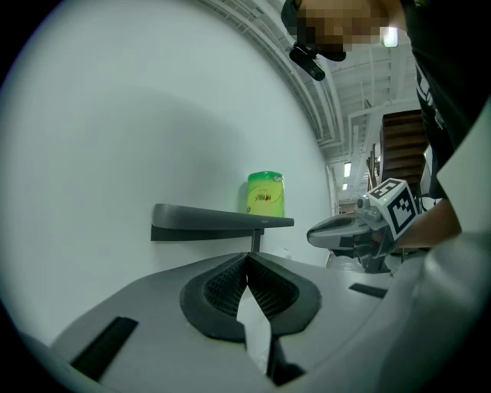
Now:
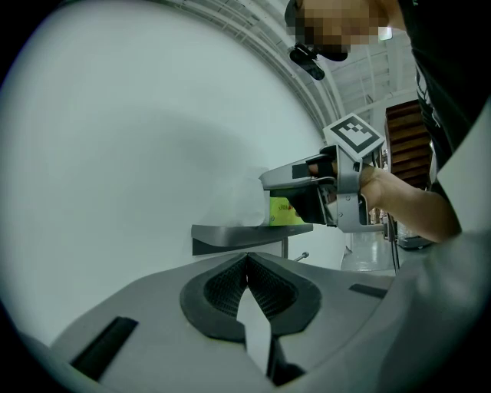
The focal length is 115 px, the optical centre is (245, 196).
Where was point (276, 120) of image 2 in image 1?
[267, 111]
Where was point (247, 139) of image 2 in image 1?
[229, 124]
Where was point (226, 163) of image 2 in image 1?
[201, 144]
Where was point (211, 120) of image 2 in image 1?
[191, 101]
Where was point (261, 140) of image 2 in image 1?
[247, 127]
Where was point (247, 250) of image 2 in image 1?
[217, 241]
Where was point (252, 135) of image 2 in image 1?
[235, 121]
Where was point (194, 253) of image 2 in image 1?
[153, 237]
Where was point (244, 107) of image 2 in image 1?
[232, 93]
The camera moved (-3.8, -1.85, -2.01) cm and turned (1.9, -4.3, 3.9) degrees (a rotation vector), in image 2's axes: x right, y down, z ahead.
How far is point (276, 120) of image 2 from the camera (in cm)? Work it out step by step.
Match in image 1: (267, 111)
Lens distortion: too large to triangulate
Estimated depth ≈ 47.6 cm
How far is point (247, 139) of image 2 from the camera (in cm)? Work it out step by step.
Match in image 1: (229, 124)
Lens distortion: too large to triangulate
Estimated depth ≈ 30.4 cm
